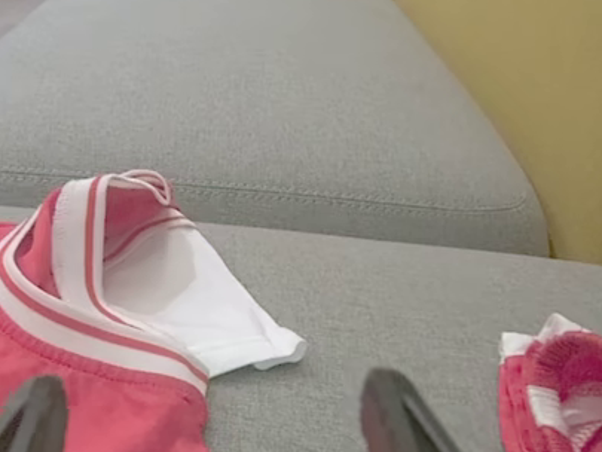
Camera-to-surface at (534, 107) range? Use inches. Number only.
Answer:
29
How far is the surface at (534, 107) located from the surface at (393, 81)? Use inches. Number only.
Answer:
5
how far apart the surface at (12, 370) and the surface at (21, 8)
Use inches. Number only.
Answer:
98
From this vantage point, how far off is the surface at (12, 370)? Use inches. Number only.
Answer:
9
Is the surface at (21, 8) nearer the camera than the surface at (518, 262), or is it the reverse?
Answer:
surface at (518, 262)
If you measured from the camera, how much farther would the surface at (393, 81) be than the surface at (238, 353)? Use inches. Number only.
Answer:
19
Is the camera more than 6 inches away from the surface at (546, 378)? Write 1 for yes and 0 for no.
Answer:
1
